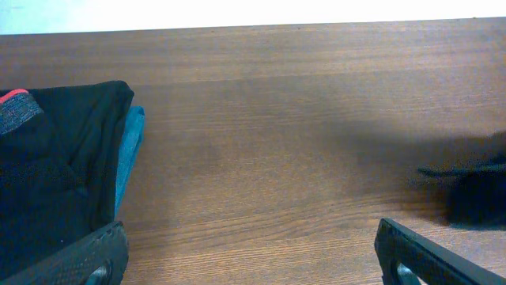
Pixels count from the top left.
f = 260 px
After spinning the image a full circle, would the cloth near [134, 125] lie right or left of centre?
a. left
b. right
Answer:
a
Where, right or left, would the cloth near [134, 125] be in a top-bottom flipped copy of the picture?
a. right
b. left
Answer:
b
